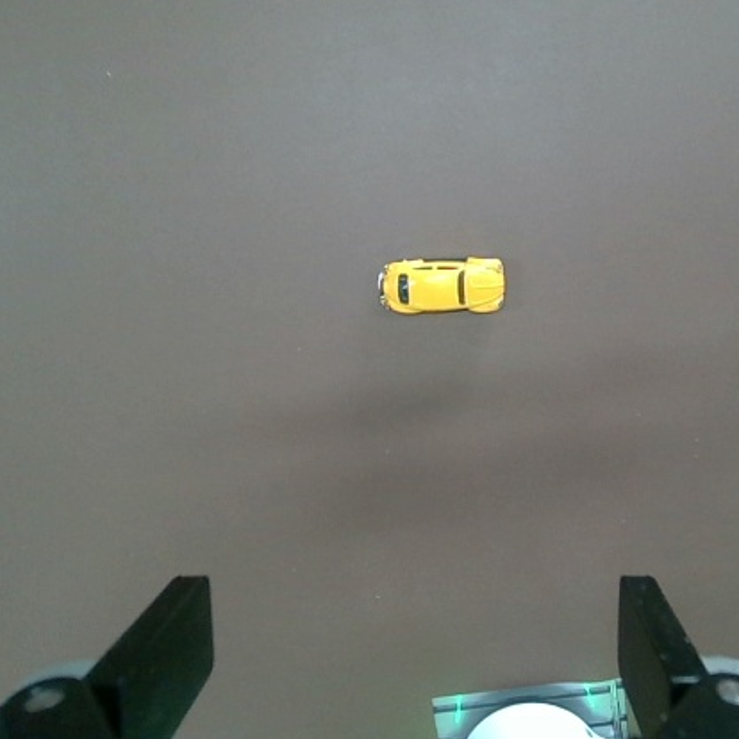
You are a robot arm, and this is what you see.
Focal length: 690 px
Input: Relative to my fingertips, how far to the side is the yellow beetle car?
Output: Left by 2.8 cm
